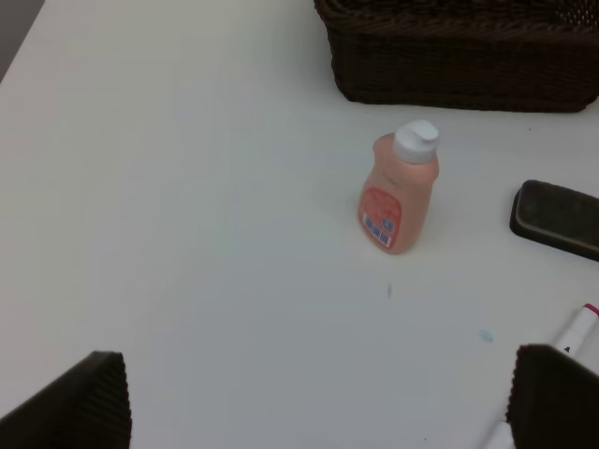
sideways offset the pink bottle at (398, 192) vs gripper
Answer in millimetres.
It's 58 mm to the right.

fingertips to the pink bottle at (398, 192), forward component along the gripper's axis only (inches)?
About 9.6 in along the axis.

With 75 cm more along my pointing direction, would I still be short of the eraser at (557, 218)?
no

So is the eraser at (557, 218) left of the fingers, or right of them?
For the eraser at (557, 218), it's right.

